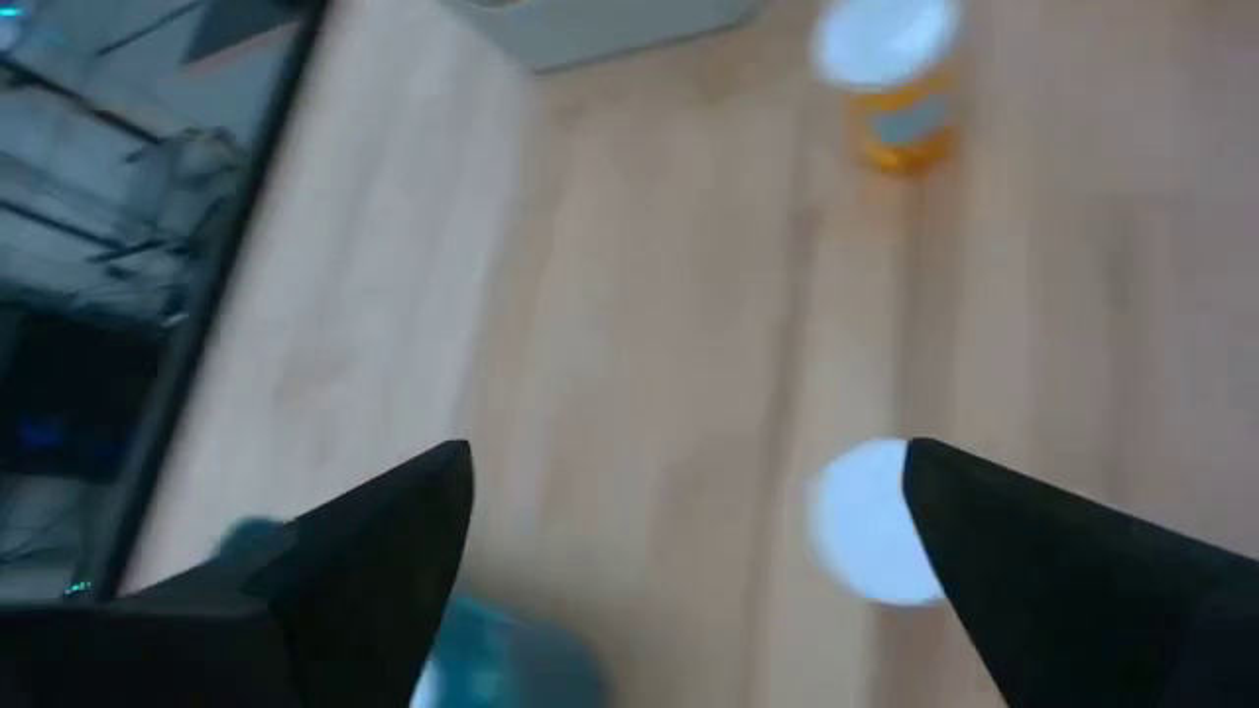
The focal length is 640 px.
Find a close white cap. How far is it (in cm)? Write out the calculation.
Position in the image: (868, 543)
Endpoints: (849, 454), (886, 603)
Apparent size = √((886 - 849)² + (603 - 454)²) = 154 px
Actual size ≈ 4.2 cm
Depth = focal length · actual size / apparent size = 640 · 4.2 / 154 = 17.5 cm
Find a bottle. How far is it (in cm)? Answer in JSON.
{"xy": [886, 40], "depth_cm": 22.7}
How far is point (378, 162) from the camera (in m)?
0.490
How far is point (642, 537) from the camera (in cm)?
28.4
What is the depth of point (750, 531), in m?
0.261
